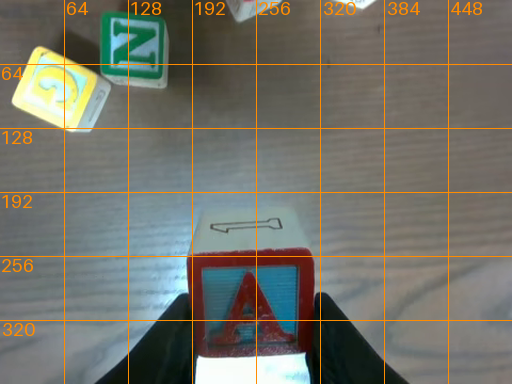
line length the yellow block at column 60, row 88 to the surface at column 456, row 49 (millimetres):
233
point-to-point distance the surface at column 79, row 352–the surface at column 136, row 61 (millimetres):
178
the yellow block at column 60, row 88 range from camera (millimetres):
158
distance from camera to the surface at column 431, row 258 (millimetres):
246
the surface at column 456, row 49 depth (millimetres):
224
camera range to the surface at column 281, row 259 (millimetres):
80
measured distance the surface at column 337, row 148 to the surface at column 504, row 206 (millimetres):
134
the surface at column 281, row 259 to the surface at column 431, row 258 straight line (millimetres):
206
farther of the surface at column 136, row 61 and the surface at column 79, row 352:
surface at column 79, row 352
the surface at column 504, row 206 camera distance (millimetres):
250
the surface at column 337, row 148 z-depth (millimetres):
220
